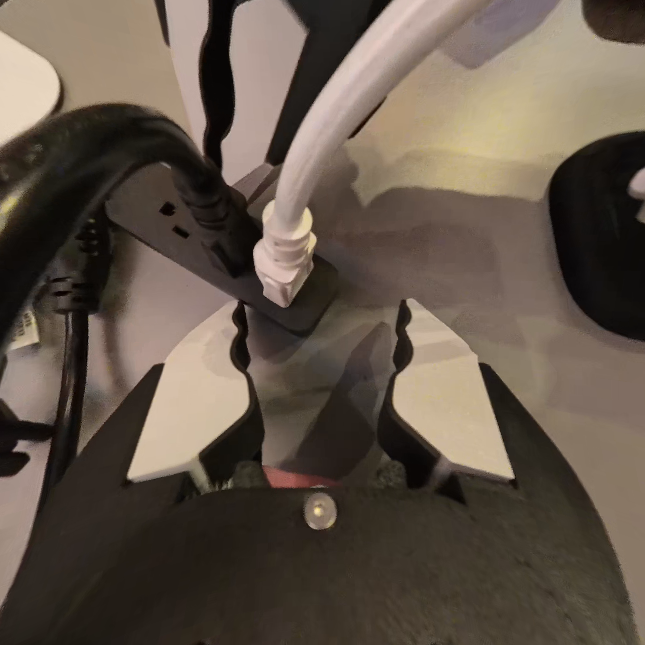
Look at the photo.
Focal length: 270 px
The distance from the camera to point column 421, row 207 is 166mm.
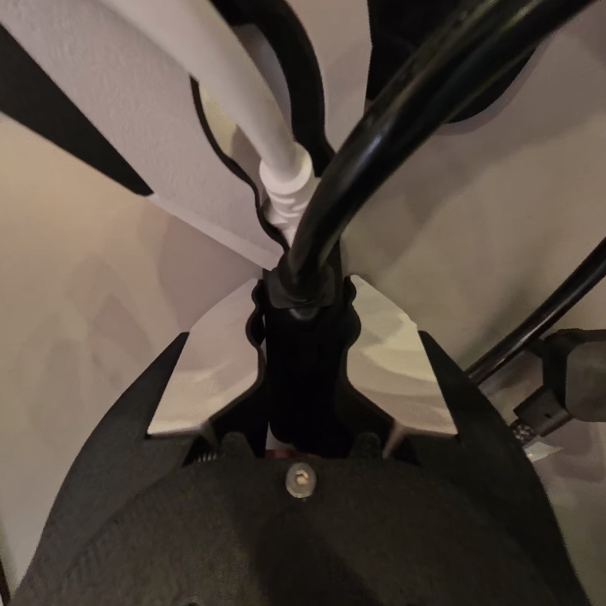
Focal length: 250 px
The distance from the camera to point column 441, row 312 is 141mm.
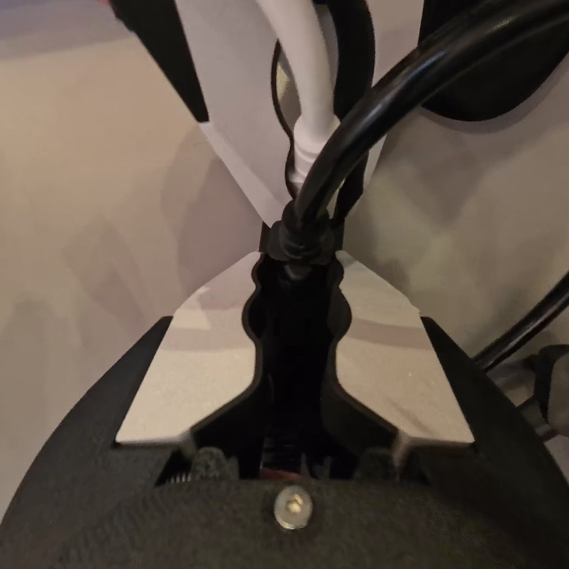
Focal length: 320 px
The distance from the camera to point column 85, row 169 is 187mm.
